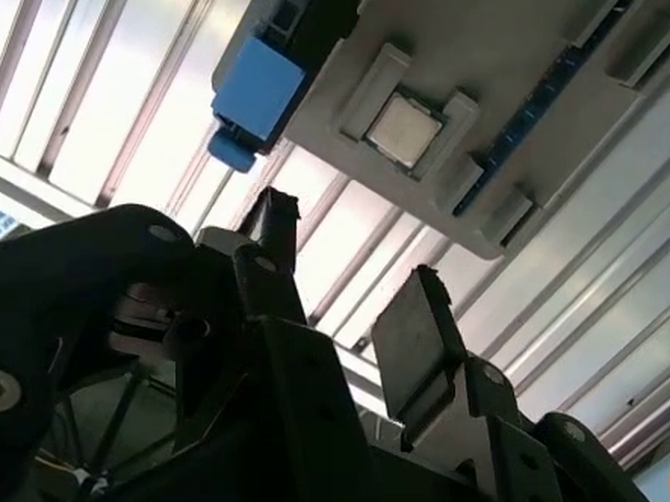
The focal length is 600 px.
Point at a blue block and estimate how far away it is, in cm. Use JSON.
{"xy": [253, 97], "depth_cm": 19.2}
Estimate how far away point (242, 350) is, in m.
0.096
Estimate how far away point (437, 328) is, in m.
0.129
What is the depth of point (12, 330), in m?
0.074
